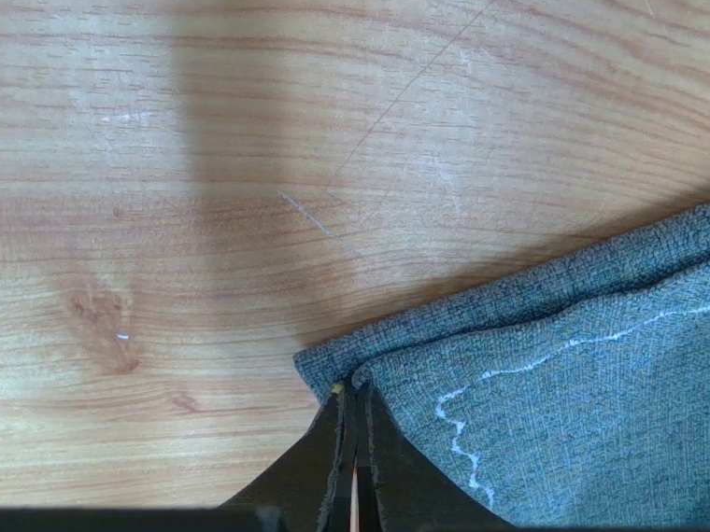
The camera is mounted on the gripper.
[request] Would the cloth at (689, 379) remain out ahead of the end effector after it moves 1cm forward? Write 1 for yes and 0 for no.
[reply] 1
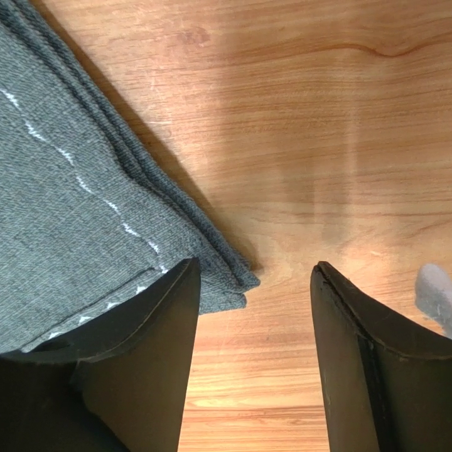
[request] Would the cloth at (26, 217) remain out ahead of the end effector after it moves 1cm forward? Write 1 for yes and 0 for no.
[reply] 1
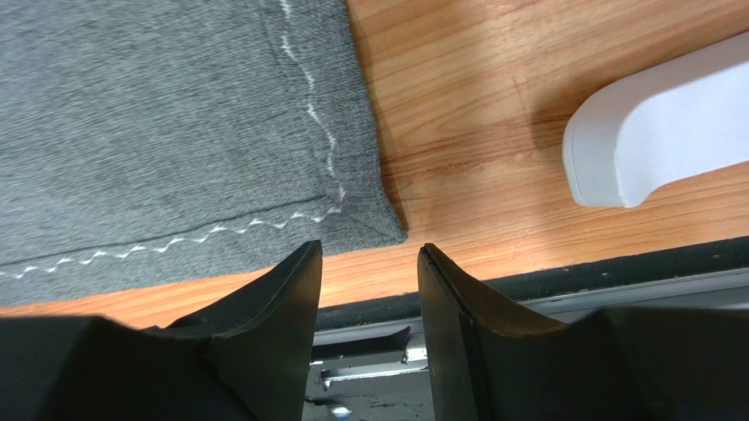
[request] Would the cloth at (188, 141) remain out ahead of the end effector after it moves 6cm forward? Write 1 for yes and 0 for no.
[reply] 0
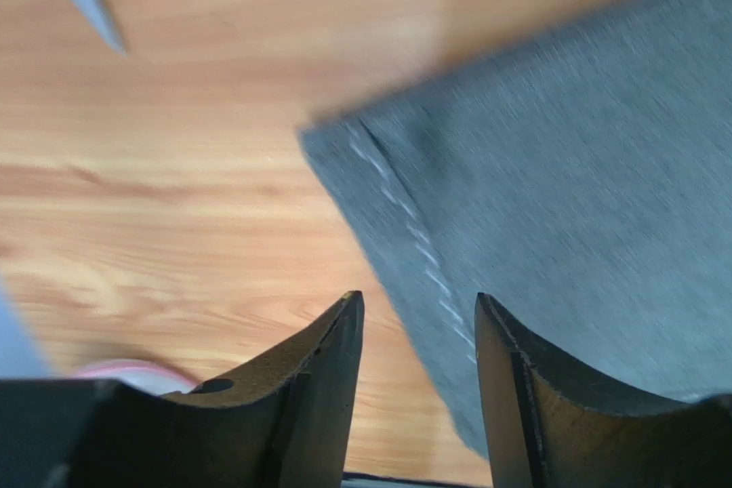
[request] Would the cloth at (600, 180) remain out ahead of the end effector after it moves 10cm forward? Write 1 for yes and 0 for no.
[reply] 0
